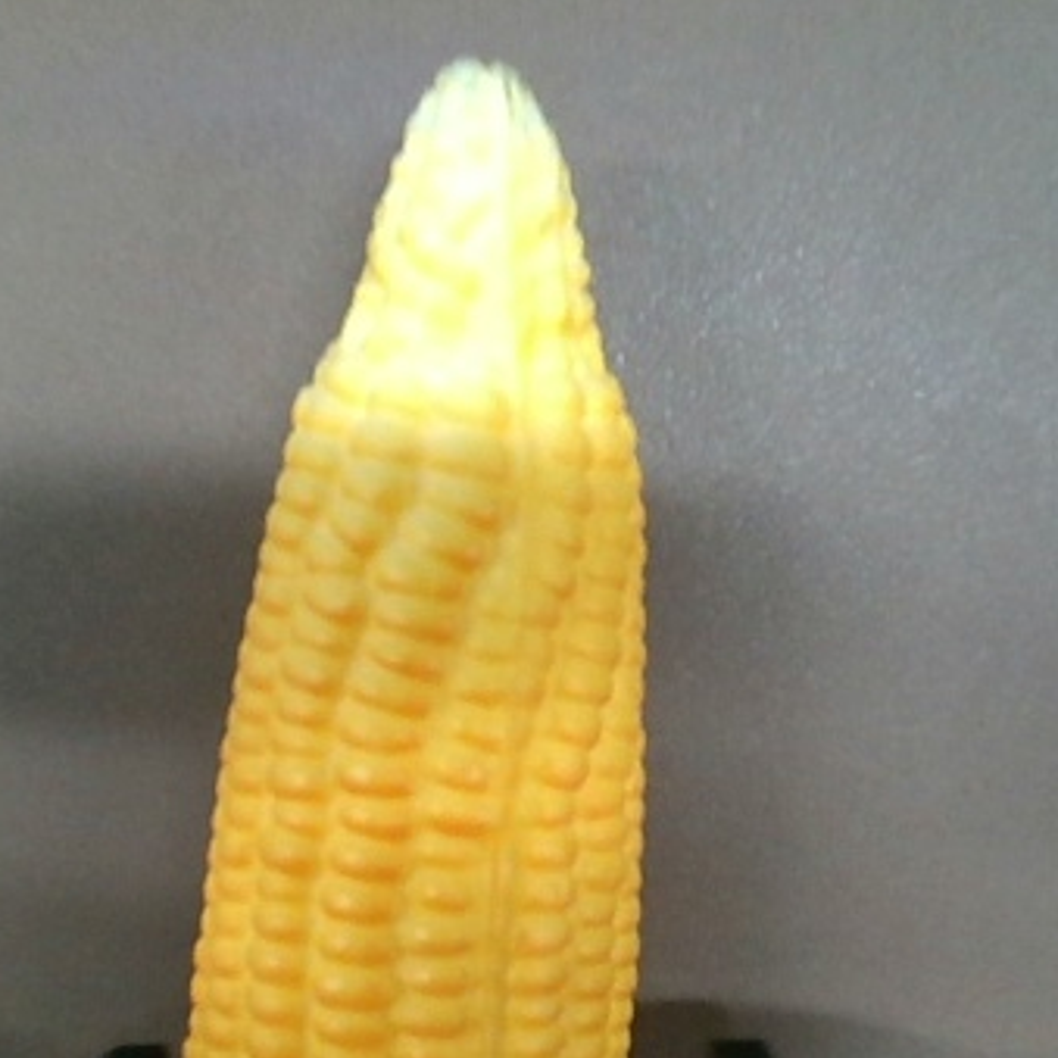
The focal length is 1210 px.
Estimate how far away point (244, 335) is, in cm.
14.6
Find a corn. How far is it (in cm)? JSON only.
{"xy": [422, 766], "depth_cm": 11.4}
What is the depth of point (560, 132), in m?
0.14
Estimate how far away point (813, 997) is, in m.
0.16
